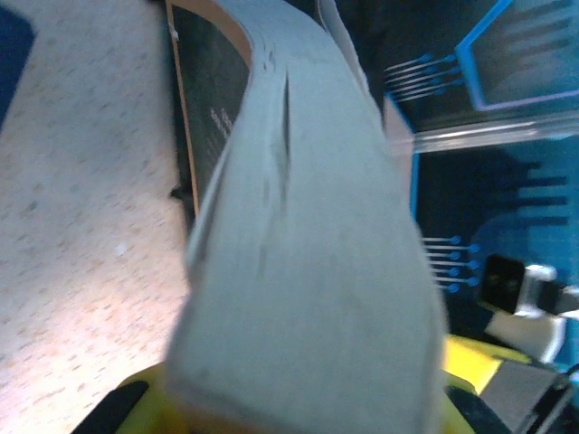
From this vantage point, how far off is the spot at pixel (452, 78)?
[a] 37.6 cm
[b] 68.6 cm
[b]
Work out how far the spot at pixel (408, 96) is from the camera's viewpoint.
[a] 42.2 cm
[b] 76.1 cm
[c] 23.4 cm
[b]
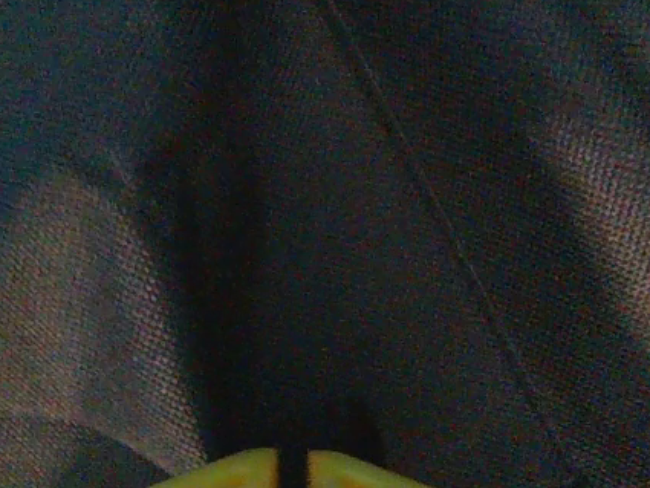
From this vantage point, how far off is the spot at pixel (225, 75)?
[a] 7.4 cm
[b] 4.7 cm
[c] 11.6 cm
[c]
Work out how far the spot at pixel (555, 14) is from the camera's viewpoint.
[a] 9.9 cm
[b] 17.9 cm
[a]
